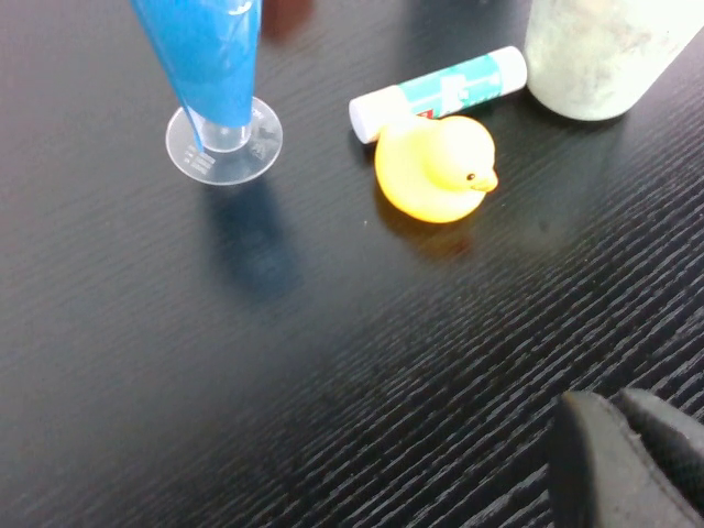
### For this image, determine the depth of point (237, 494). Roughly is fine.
230 mm.

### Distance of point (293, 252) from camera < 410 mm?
Yep.

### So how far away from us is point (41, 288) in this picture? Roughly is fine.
263 mm.

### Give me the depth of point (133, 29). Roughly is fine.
334 mm.

